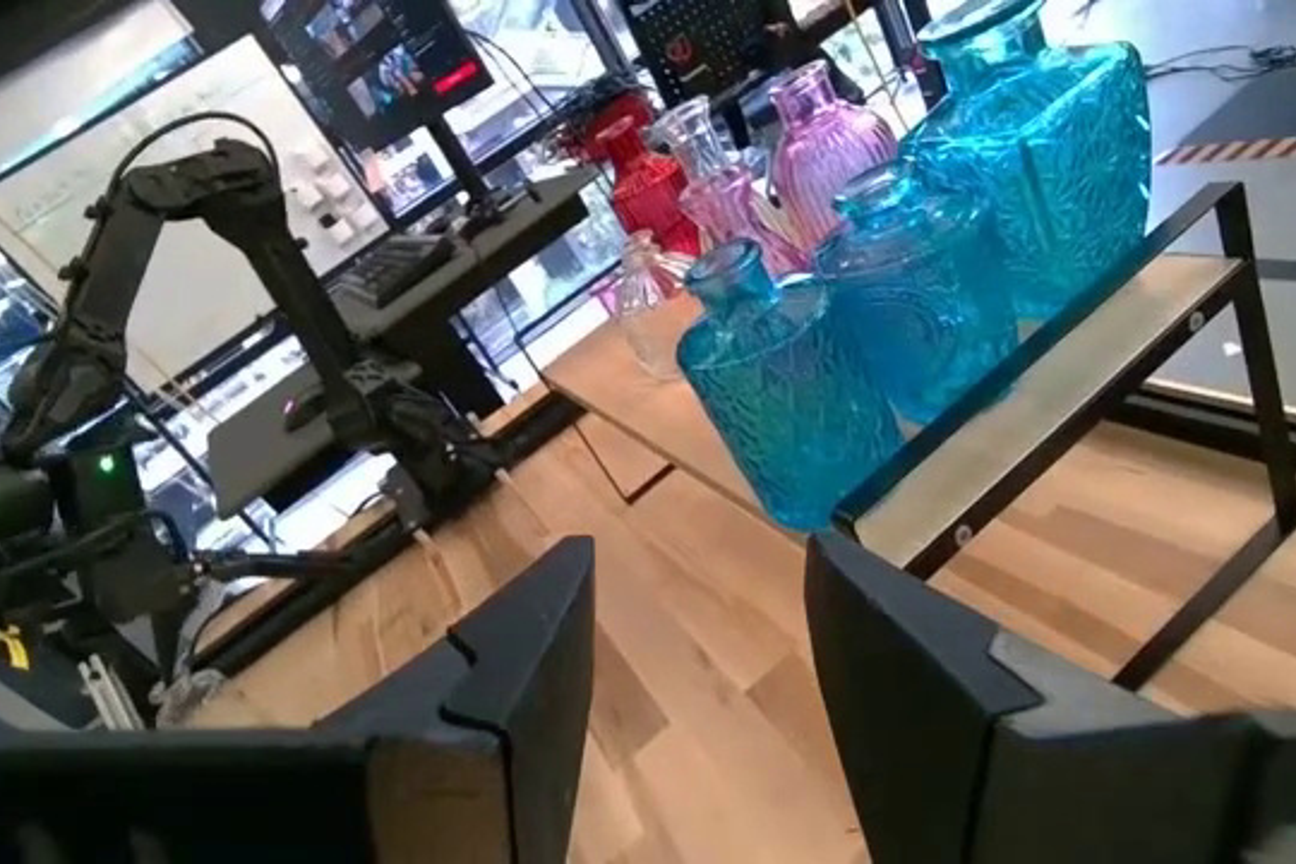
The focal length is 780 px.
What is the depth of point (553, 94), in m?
3.461
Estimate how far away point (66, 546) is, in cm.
56.4
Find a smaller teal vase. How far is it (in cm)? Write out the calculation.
Pixel: (910, 262)
Edge pixels: (843, 337), (989, 229)
Size in pixels = √((989 - 843)² + (337 - 229)²) = 182 px
True size ≈ 6.5 cm
Depth = focal length × true size / size in pixels = 780 × 6.5 / 182 = 27.9 cm
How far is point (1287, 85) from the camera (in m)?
2.316
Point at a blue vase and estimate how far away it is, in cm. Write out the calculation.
Pixel: (793, 399)
Edge pixels: (714, 421), (848, 341)
Size in pixels = √((848 - 714)² + (421 - 341)²) = 156 px
True size ≈ 5.6 cm
Depth = focal length × true size / size in pixels = 780 × 5.6 / 156 = 28.0 cm
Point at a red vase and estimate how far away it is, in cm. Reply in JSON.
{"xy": [649, 176], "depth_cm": 54.2}
